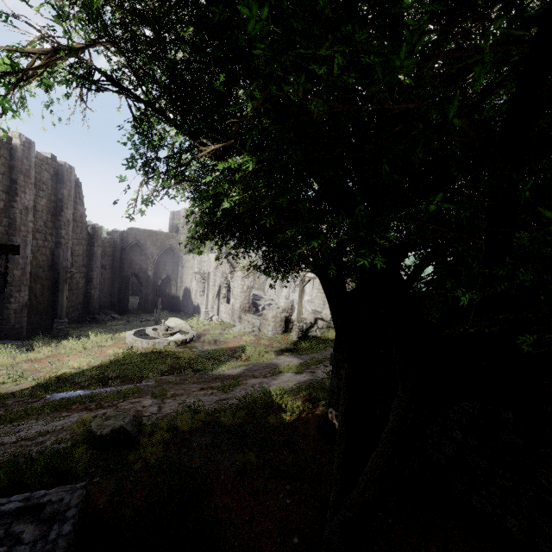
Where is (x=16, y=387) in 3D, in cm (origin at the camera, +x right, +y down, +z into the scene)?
(-1012, 436, 1077)

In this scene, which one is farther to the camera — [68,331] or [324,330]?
[324,330]

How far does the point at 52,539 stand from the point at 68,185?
23199 millimetres

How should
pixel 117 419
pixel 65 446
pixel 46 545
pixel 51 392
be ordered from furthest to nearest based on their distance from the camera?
pixel 51 392 > pixel 117 419 > pixel 65 446 > pixel 46 545

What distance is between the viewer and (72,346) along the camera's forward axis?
16344mm

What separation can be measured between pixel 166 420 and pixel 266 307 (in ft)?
78.9

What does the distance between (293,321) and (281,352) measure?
219 inches

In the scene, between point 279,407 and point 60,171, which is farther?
point 60,171

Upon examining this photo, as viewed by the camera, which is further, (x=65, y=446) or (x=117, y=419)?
(x=117, y=419)

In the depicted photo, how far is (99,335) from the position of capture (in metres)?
19.2

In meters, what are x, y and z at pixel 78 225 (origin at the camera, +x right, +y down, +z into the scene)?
(-16.65, -4.26, 23.31)

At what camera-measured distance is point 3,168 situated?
15.6 metres

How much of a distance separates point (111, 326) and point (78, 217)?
31.3ft

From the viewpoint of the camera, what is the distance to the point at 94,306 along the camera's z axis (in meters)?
26.2

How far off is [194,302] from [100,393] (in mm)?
21782

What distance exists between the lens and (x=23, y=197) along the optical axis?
54.5 feet

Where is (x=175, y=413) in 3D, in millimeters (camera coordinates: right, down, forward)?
(-3442, 4712, 9453)

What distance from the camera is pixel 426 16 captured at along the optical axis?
1.23 metres

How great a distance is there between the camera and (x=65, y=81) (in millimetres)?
2482

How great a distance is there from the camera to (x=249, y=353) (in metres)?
15.6

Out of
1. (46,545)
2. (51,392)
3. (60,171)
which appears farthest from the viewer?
(60,171)

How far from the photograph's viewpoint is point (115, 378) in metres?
12.1

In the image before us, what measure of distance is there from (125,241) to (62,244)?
423 inches
